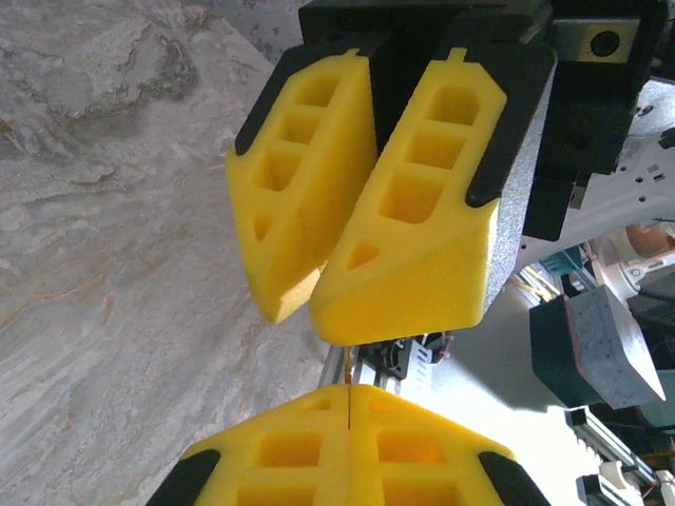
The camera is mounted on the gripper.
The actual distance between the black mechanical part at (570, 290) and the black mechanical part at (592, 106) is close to 115 centimeters.
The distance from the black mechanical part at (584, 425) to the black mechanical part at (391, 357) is 48 centimeters.
